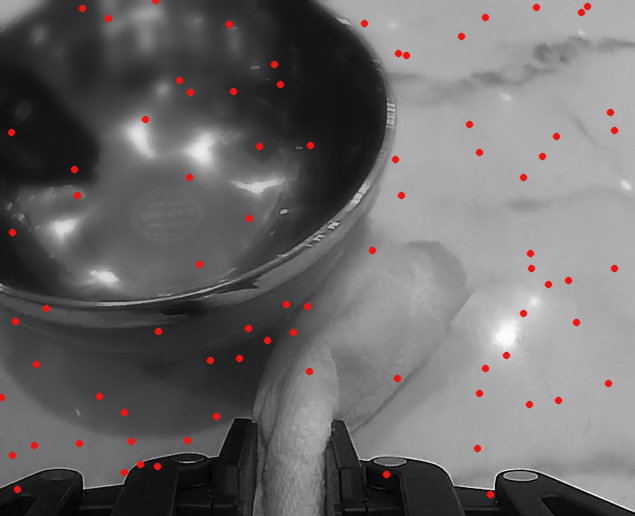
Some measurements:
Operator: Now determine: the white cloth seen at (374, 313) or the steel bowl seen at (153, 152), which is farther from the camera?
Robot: steel bowl
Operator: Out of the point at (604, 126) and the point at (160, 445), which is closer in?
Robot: point at (160, 445)
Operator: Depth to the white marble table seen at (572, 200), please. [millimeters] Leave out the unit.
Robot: 238
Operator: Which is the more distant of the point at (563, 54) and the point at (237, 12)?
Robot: point at (563, 54)
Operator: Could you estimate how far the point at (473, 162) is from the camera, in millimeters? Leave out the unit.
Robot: 244
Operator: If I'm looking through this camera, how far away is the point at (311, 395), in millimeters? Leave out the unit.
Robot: 130
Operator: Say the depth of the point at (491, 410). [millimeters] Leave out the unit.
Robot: 184
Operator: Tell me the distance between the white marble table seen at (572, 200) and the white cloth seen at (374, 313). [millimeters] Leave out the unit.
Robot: 137
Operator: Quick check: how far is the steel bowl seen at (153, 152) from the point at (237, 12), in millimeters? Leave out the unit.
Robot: 50
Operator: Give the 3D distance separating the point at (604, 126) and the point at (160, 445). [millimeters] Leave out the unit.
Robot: 245
